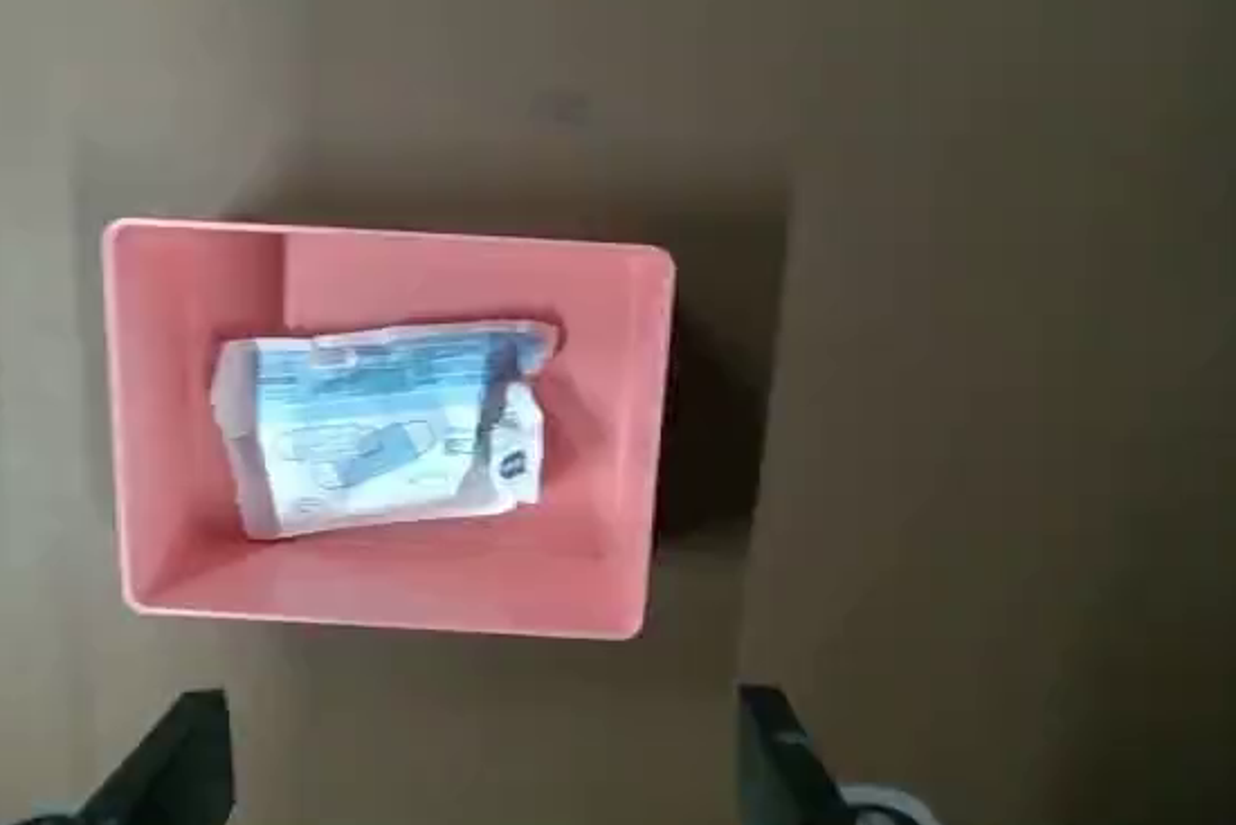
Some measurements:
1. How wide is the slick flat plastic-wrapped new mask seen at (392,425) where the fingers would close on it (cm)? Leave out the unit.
11.8
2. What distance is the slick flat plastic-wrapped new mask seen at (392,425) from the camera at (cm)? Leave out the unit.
50.7
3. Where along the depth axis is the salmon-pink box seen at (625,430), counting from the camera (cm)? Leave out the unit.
52.8
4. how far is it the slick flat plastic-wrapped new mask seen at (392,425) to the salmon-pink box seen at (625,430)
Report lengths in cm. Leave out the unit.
14.0
